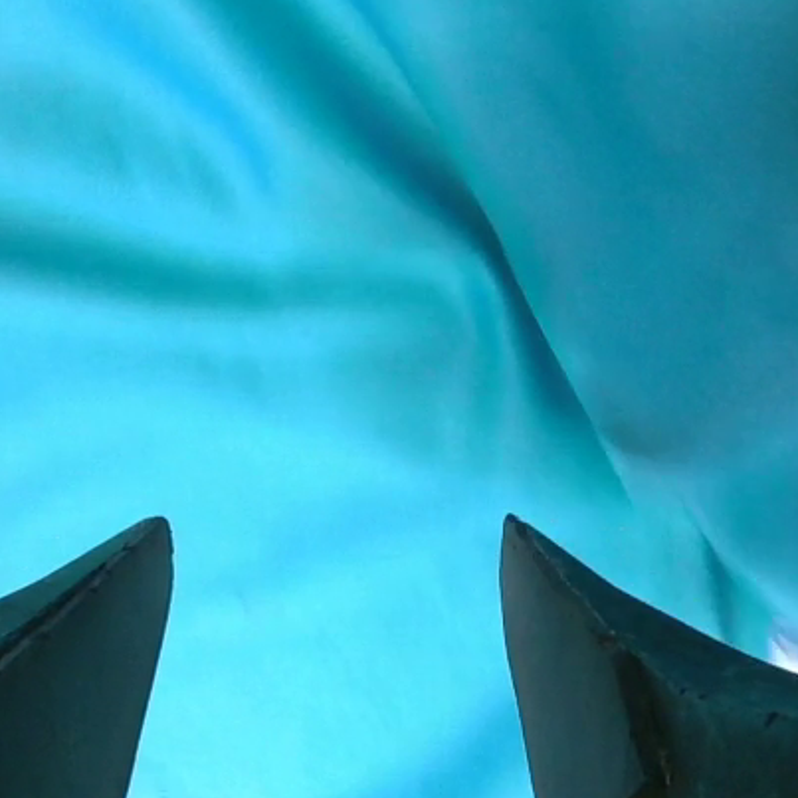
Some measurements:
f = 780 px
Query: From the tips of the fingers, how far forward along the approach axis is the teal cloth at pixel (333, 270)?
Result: Approximately 7 centimetres.
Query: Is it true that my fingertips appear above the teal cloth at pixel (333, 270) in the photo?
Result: No.
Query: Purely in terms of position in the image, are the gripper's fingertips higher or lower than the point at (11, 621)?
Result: Higher.
